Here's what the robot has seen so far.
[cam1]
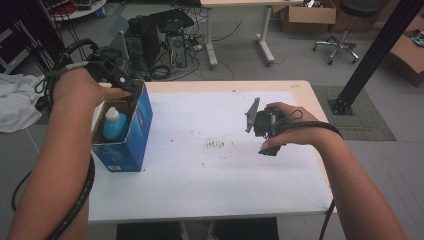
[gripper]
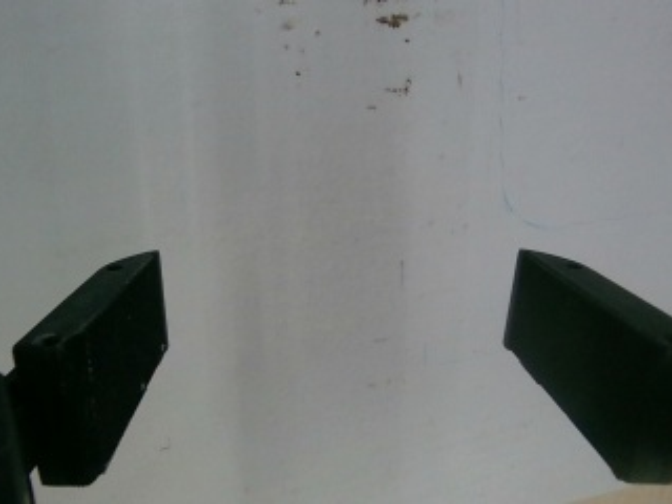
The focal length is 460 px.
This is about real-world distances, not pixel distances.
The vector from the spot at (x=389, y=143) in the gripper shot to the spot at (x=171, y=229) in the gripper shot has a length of 12.0 cm.
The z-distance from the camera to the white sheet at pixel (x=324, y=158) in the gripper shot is 23.3 cm.
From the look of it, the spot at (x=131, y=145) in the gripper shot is 20.3 cm from the camera.
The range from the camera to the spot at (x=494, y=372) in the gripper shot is 29.1 cm.
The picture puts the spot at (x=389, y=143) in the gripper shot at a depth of 24.2 cm.
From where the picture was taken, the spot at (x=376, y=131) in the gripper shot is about 23.9 cm away.
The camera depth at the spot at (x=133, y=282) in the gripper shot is 8.3 cm.
